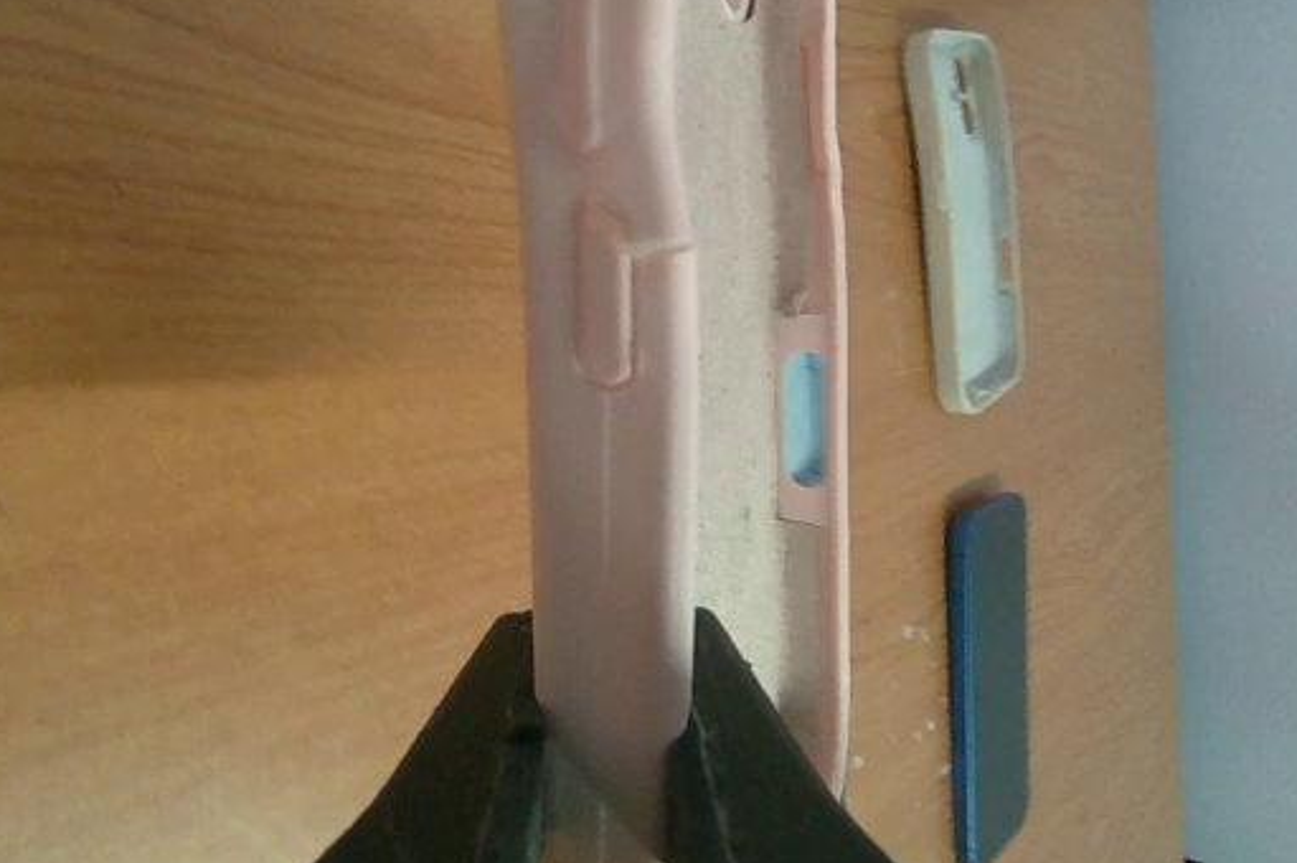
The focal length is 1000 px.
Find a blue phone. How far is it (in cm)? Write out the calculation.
Location: (988, 630)
Endpoints: (986, 501), (991, 861)
Size in the image = sqrt((991 - 986)^2 + (861 - 501)^2) = 360 px
True size ≈ 14.8 cm
Distance from the camera = focal length * true size / size in the image = 1000 * 14.8 / 360 = 41.1 cm
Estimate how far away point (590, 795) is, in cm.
7.0
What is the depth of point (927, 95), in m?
0.373
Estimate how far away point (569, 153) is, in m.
0.063
